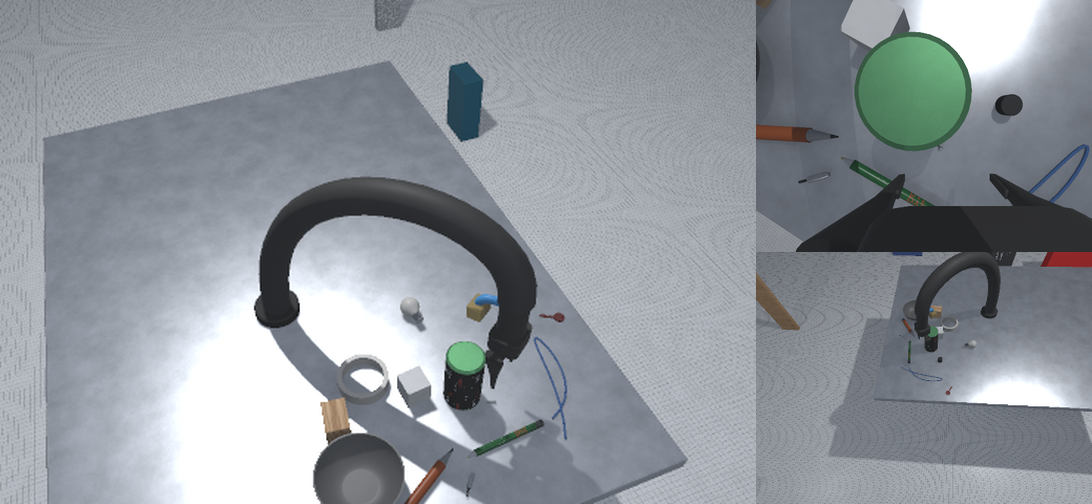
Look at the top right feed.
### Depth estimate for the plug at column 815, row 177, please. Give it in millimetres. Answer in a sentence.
Looking through the camera, the plug at column 815, row 177 is about 232 millimetres away.

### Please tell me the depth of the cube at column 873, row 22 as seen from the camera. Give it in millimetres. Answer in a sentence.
The cube at column 873, row 22 lies at roughly 175 millimetres from the camera.

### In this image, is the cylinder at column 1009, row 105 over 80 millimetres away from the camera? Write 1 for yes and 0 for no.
1

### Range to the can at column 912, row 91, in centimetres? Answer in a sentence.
The estimated depth of the can at column 912, row 91 from the camera is 10 centimetres.

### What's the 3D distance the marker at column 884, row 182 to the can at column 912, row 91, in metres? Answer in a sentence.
The distance from the marker at column 884, row 182 to the can at column 912, row 91 is 0.15 metres.

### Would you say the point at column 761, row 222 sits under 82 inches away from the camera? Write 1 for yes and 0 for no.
1

